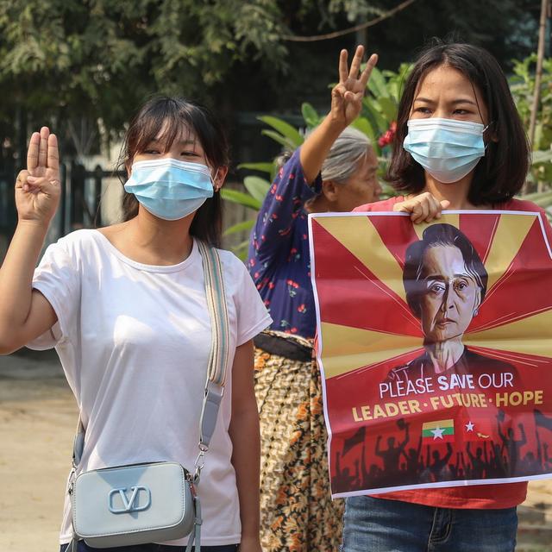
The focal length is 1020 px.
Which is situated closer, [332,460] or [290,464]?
[332,460]

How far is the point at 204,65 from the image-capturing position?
10.2 m

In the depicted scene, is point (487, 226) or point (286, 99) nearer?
point (487, 226)

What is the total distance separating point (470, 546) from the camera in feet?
7.70

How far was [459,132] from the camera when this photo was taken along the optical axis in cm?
246

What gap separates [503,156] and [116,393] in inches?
43.4

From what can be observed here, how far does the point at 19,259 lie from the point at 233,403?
0.66 metres

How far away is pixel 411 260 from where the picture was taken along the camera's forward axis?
95.8 inches

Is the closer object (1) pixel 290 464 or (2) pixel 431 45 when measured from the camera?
(2) pixel 431 45

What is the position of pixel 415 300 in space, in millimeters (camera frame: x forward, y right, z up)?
(2414, 328, -58)

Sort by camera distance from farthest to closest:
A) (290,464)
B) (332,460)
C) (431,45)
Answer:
(290,464) > (431,45) > (332,460)

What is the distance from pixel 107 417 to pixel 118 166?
0.75 meters

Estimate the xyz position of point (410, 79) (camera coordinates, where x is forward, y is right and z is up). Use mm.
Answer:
(2562, 335, 491)

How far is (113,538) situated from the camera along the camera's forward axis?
2199 millimetres

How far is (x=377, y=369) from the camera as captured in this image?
237 cm

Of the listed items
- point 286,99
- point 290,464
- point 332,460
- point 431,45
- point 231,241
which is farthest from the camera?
point 286,99

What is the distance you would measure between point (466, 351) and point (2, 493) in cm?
395

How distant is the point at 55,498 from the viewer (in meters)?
5.64

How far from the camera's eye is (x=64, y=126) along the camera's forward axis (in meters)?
12.8

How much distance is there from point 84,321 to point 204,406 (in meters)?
0.33

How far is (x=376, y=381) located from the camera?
93.2 inches

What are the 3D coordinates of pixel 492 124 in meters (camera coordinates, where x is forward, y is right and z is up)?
(2.53, 0.53, 0.37)

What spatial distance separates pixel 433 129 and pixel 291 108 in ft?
32.2
